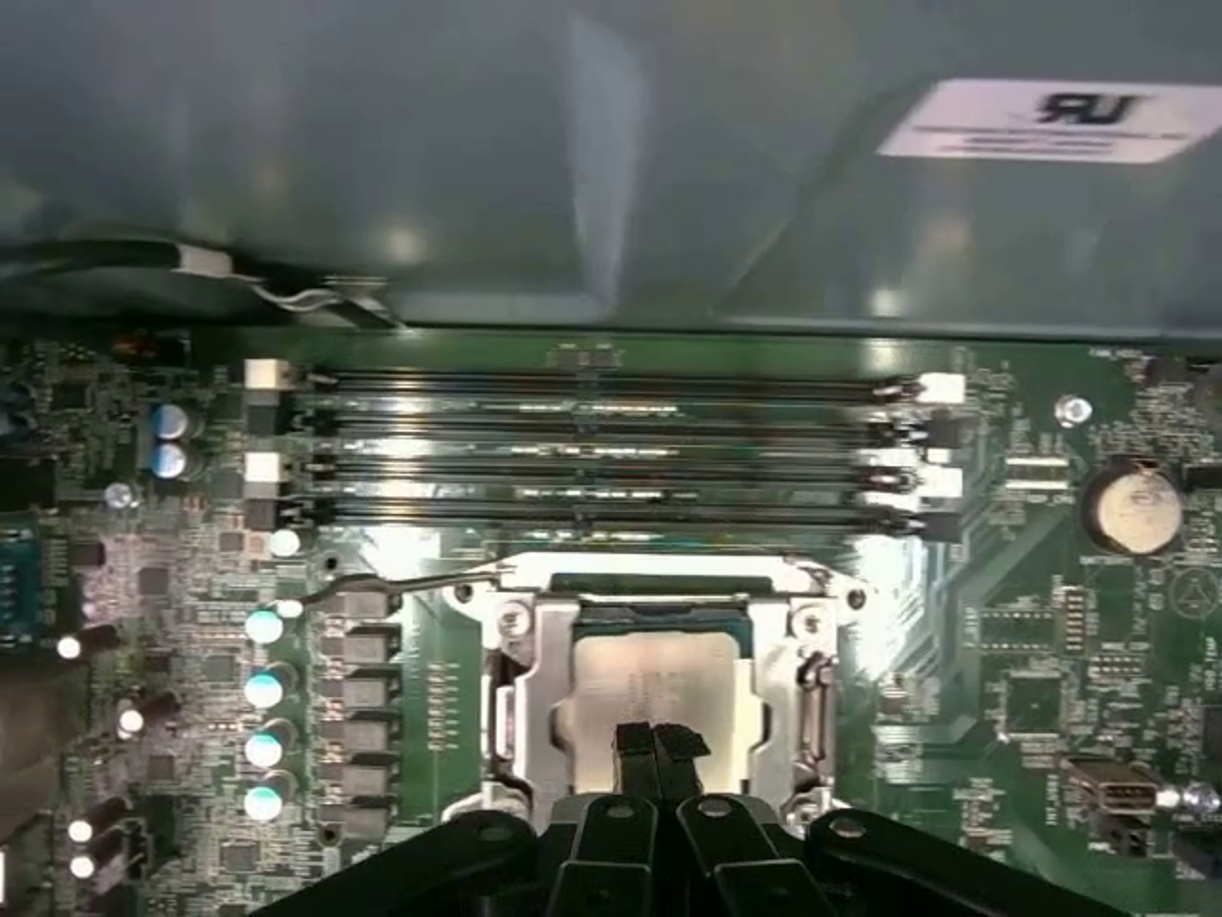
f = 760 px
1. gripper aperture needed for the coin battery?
2.3 centimeters
